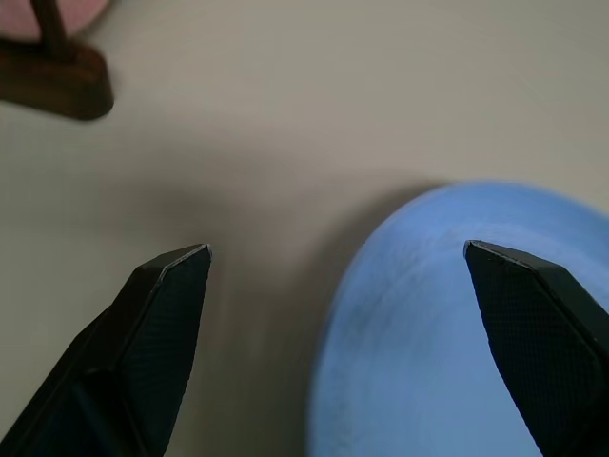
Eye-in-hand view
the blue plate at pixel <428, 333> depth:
13.4 centimetres.
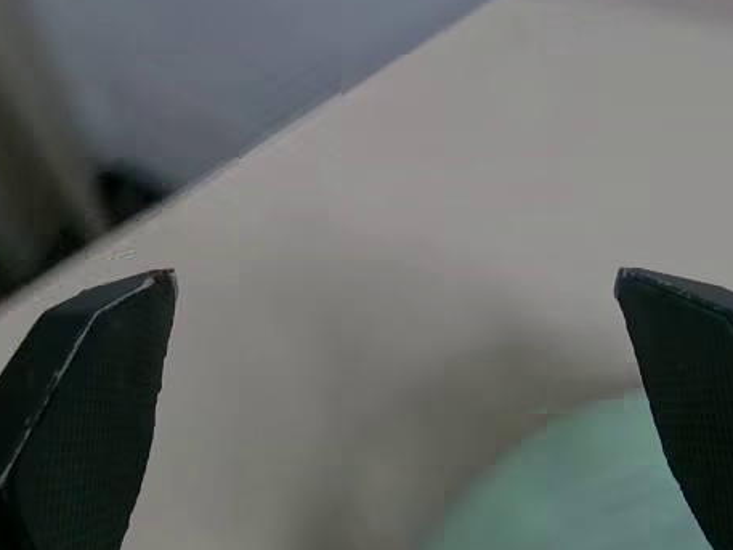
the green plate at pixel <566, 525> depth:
15.2 centimetres.
